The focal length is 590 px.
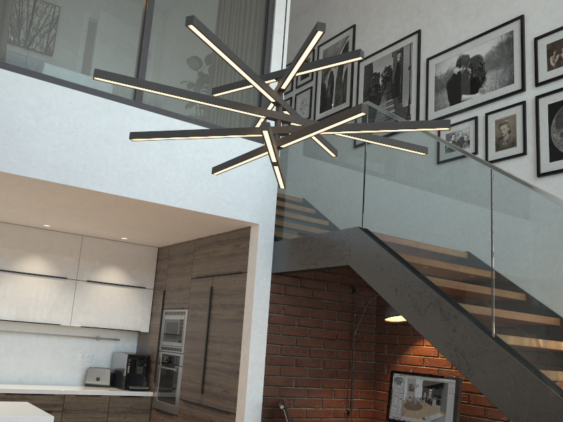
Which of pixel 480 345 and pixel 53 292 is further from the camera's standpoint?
pixel 53 292

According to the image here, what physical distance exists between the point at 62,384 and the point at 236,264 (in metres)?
2.51

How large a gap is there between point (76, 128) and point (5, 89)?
52 cm

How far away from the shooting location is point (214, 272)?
17.9ft

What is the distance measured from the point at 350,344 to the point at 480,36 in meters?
2.90

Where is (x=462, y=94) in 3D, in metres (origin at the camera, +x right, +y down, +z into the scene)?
(1.56, -1.01, 5.20)

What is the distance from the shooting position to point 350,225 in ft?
14.2

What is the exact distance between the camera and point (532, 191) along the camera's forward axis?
3.18 meters

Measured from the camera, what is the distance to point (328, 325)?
17.2ft

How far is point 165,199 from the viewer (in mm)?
4510

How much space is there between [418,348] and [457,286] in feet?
5.91

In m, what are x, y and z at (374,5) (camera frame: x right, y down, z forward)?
(1.00, -2.21, 6.45)

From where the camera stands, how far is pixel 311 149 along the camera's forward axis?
4.90m

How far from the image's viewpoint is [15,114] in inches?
156

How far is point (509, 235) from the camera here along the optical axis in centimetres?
325

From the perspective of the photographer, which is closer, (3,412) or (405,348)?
(3,412)

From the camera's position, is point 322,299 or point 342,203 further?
point 322,299

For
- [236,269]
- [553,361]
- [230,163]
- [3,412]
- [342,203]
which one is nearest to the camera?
[230,163]

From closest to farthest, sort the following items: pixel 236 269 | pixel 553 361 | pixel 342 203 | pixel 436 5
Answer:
pixel 553 361, pixel 342 203, pixel 236 269, pixel 436 5

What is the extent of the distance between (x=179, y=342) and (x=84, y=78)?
2735 mm

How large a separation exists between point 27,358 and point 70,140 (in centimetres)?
294

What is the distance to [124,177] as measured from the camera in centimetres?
435

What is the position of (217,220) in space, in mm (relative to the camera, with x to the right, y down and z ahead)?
(-537, 82, 4958)
